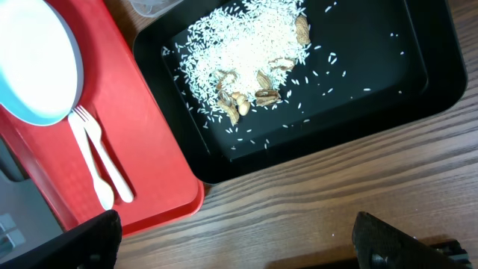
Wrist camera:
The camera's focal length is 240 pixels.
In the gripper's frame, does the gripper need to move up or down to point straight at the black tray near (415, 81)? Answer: up
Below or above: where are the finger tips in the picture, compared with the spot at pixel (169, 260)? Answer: Above.
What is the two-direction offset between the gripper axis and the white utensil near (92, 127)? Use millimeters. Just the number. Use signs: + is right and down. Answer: [-210, 65]
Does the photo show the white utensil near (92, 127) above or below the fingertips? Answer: Above.
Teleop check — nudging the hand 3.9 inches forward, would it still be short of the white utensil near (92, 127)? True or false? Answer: True.
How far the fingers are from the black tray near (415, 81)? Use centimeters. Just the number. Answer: 23.6
